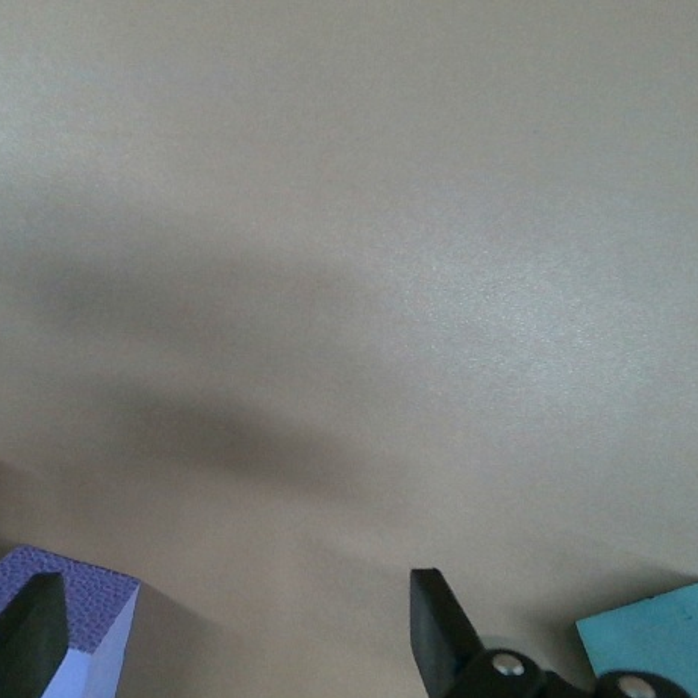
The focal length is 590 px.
To point my fingers straight at the light blue block at <692, 635>, up or down in my image?
Shift down, then it points at the light blue block at <692, 635>.

how far should the hand go to the side and up or down to be in front of the purple block at <100, 597>
Give it in inches.
Slide 2.5 inches to the left and 1.8 inches down.

would 1.3 inches of forward travel leave the gripper short of the purple block at <100, 597>
Answer yes or no.
Yes

how far till the fingertips are even with the light blue block at <692, 635>
Give it in inches.
1.9 inches or so.

Please say if the light blue block at <692, 635> is on the left or right of the tool.
Going by the photo, right.

